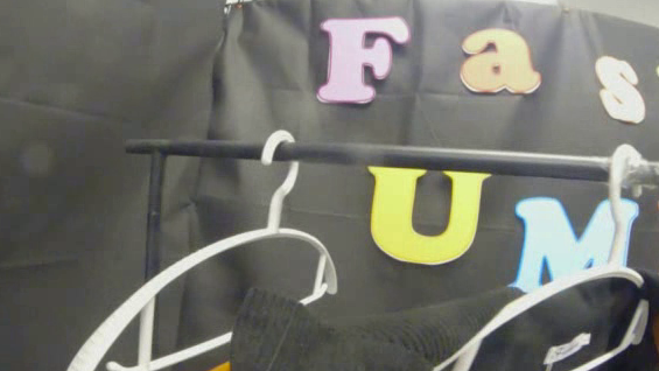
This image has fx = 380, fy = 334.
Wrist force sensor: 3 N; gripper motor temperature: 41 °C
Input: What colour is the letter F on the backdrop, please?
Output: The letter F is pinkish purple.
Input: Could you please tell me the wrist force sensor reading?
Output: It reads 3 N.
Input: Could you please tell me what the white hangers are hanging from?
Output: The white hangers are hanging from a dark horizontal rail.
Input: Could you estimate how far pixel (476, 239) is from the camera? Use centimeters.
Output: 90.3 centimeters.
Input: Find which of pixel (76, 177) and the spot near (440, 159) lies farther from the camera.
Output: Pixel (76, 177).
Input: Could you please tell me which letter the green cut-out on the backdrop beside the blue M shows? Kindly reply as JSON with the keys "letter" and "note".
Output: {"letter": "U", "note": "The cut-out beside the blue M is yellow, not green."}
